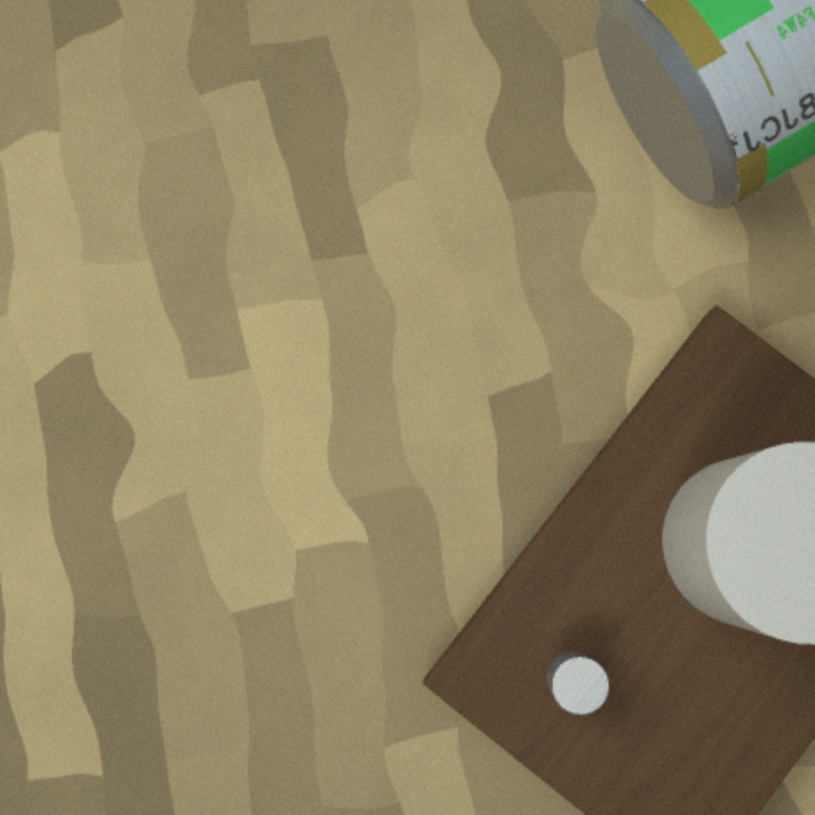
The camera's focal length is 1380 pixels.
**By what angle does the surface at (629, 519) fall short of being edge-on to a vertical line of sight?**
Around 90°.

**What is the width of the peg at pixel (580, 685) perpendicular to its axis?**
Around 0.014m.

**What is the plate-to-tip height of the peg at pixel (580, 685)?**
Around 0.020m.

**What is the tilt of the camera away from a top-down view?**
Around 6°.

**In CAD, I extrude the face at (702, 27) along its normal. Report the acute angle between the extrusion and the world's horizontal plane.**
Around 80°.

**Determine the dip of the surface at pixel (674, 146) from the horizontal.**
Around 90°.

